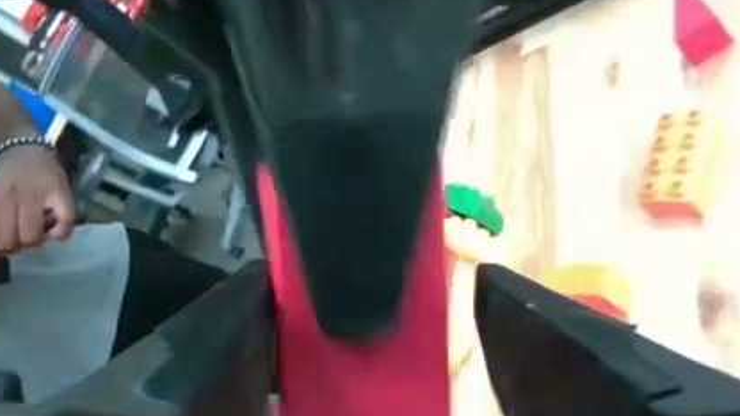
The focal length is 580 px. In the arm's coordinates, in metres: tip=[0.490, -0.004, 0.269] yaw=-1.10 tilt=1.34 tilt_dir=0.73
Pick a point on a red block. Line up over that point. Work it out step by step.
Red block: at (701, 38)
Where the gripper would land: (380, 284)
Error right in the picture ≈ 0.101 m
Error up in the picture ≈ 0.282 m
Picture right, in the arm's axes = (cos(yaw), sin(yaw)) = (cos(-1.10), sin(-1.10)) = (0.454, -0.891)
Picture up, in the arm's axes = (-sin(yaw), cos(yaw)) = (0.891, 0.454)
Move = error right × picture right + error up × picture up = 0.101 × (0.454, -0.891) + 0.282 × (0.891, 0.454) = (0.297, 0.038) m
New position = tip + move = (0.490, -0.004) + (0.297, 0.038) = (0.787, 0.034) m
Length of the move = √(0.297² + 0.038²) = 0.299 m
Already lined up (within 0.02 m)? 0.299 ≥ 0.02, so no
